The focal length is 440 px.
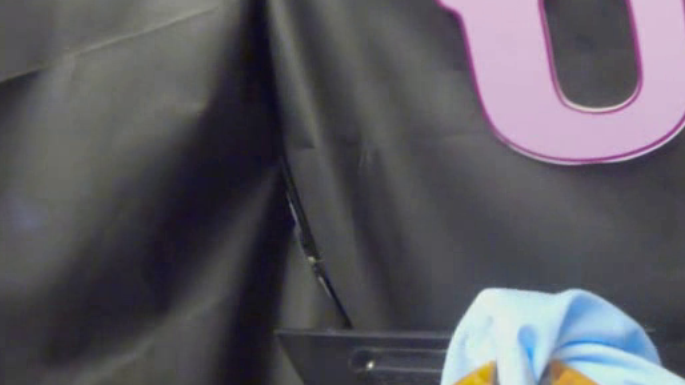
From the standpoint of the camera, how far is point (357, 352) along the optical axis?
382 mm

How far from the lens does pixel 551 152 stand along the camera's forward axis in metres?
0.485

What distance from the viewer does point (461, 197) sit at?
572 millimetres

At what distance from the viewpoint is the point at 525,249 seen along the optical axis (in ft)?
1.794

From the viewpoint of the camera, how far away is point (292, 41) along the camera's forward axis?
544 mm

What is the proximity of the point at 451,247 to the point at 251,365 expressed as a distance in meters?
0.344

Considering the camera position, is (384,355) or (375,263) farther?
(375,263)

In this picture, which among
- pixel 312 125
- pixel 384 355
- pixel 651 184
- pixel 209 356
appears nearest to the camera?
pixel 384 355

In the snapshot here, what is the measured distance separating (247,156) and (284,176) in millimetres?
69

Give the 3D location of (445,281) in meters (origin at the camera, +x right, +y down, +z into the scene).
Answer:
(0.147, 0.152, 0.624)

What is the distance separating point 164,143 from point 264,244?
0.670ft

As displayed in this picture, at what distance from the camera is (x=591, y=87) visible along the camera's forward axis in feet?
1.404

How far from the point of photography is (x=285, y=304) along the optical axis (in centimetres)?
60.2

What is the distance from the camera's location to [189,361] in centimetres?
47.4

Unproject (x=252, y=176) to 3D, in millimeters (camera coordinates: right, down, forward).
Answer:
(-122, -23, 577)

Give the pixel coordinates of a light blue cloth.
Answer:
(583, 353)

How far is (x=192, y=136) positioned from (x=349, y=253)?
0.277 m

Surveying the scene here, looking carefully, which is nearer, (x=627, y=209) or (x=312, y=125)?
(x=627, y=209)
